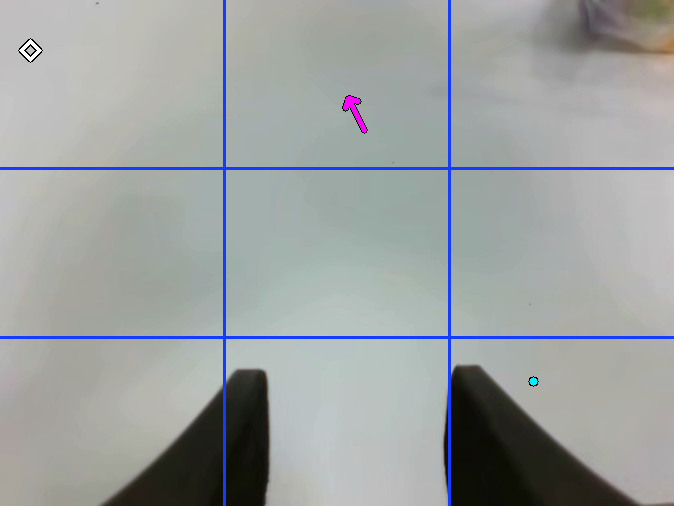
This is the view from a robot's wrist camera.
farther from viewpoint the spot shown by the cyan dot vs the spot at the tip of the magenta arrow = The spot at the tip of the magenta arrow.
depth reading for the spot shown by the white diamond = 19.4 inches.
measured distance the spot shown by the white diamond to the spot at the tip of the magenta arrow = 12.0 inches.
